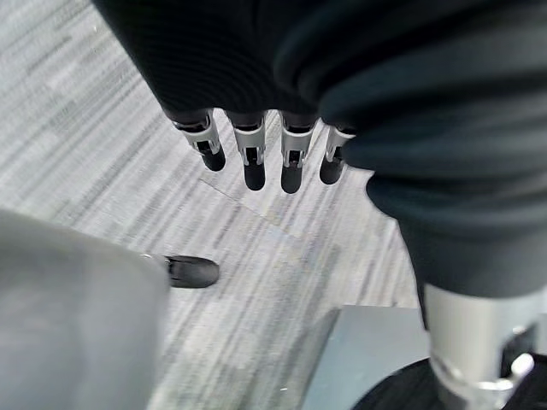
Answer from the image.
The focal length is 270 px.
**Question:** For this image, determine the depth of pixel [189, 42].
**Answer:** 63 mm

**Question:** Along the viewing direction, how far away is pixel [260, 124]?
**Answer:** 134 mm

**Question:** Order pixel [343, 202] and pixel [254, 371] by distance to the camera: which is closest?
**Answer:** pixel [254, 371]

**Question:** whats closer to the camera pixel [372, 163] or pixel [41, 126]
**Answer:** pixel [372, 163]

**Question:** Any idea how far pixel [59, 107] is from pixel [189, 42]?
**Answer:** 660 mm

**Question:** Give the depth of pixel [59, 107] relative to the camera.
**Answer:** 535 mm

